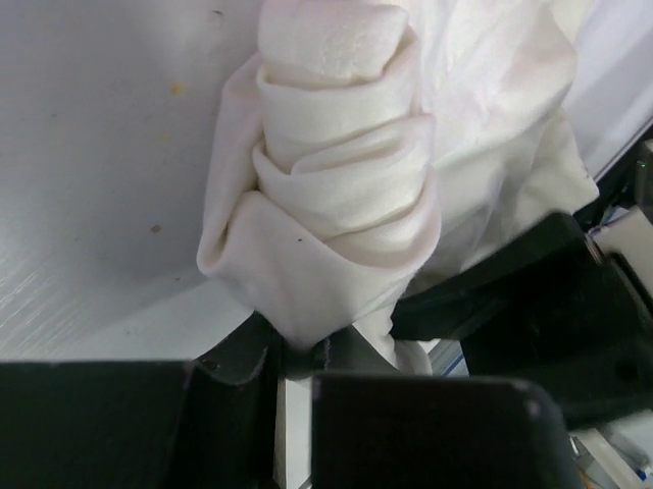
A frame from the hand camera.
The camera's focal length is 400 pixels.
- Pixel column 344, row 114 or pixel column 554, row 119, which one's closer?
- Pixel column 344, row 114.
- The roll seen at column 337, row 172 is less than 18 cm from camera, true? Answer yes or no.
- Yes.
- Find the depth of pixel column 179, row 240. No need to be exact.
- 13 cm.
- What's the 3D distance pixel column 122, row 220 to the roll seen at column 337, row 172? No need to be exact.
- 6 cm.
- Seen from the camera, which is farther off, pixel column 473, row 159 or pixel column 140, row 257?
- Pixel column 473, row 159.
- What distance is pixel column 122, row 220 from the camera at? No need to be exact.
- 12 cm.
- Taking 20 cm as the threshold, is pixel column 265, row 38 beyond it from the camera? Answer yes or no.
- No.
